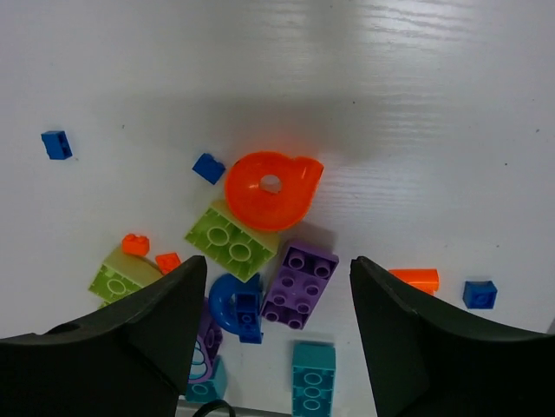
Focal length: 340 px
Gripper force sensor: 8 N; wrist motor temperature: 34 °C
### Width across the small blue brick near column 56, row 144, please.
0.5 inches.

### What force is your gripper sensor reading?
8 N.

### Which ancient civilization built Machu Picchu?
The Inca.

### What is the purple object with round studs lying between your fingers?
It is a toy building brick.

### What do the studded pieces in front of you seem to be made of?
They seem to be made of hard plastic.

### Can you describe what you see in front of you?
I see a pale, smooth surface scattered with colorful toy bricks and other small pieces. Most of them are gathered near my two dark gripper fingers, with a few lying off to the sides. The colors include lime green, purple, teal, blue and orange.

